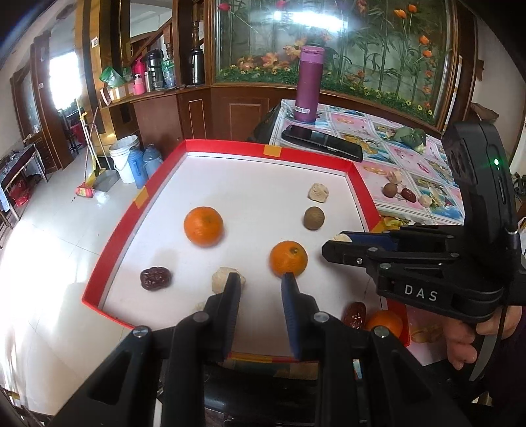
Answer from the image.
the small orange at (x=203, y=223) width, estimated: 3.4 cm
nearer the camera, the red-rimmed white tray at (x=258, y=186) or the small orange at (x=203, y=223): the small orange
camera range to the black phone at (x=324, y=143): 36.2 cm
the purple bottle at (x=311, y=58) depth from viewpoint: 35.3 cm
